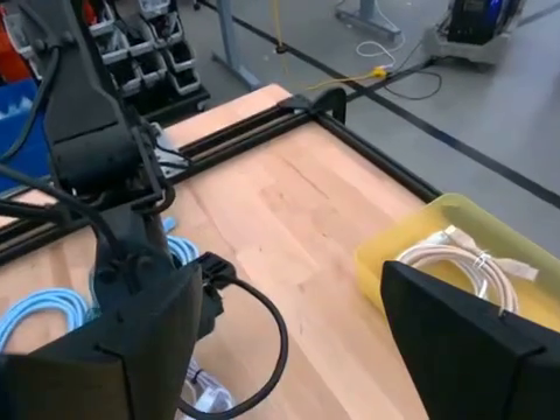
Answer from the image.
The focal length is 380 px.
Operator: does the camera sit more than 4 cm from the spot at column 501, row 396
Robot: Yep.
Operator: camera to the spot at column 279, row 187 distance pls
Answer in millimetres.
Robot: I'd estimate 667 mm.
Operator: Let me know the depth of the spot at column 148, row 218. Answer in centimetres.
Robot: The camera is 29.5 cm from the spot at column 148, row 218.
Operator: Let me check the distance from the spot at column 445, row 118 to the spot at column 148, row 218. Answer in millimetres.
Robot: Approximately 2217 mm.
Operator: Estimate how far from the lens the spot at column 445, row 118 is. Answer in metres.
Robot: It's 2.187 m away.
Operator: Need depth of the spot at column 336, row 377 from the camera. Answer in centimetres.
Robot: That's 44.1 cm.
